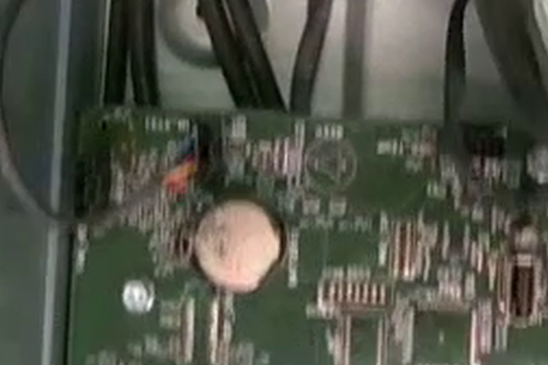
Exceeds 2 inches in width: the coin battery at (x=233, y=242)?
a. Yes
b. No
b.
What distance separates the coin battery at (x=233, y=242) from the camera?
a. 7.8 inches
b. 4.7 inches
a.
